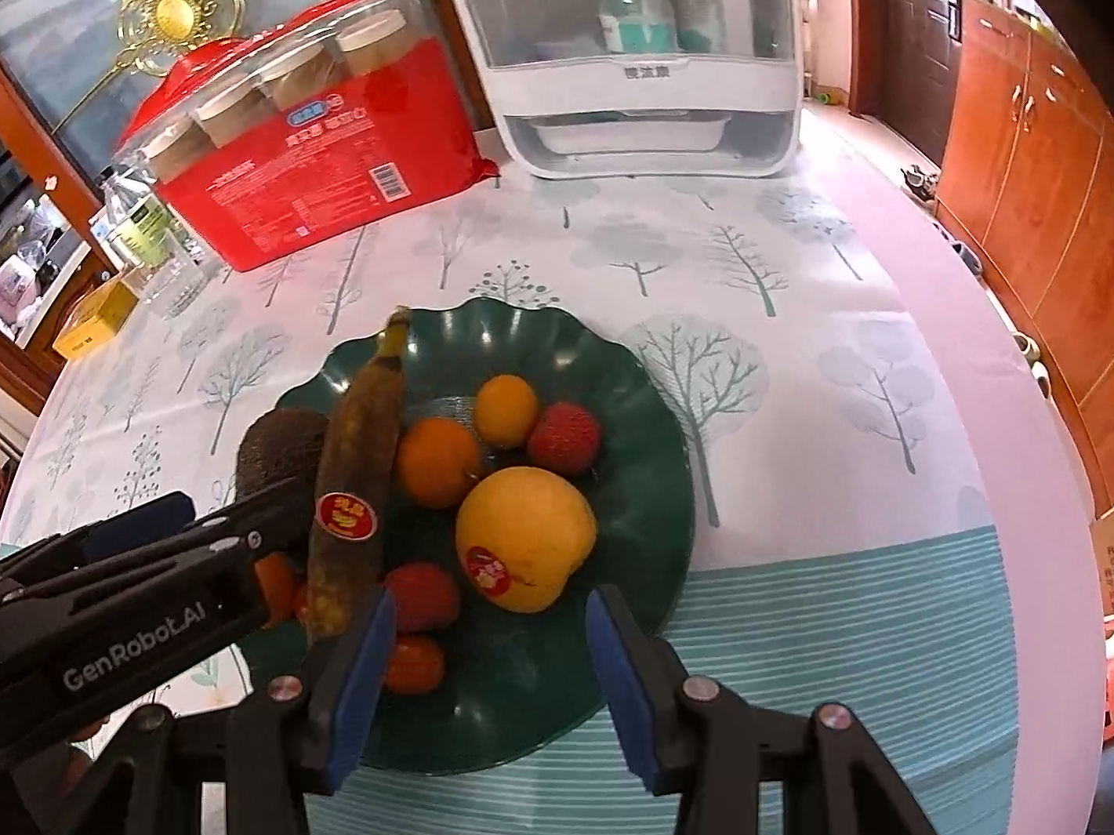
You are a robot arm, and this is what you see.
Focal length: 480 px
Find the true width of the stickered yellow fruit located at x=525, y=531. Give it in inches. Roughly is fine. Answer in JSON.
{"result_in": 2}
Checking: how far is the dark green scalloped plate located at x=520, y=683 from my camera right now, in inches? Roughly is fine. Answer in JSON.
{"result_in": 7}
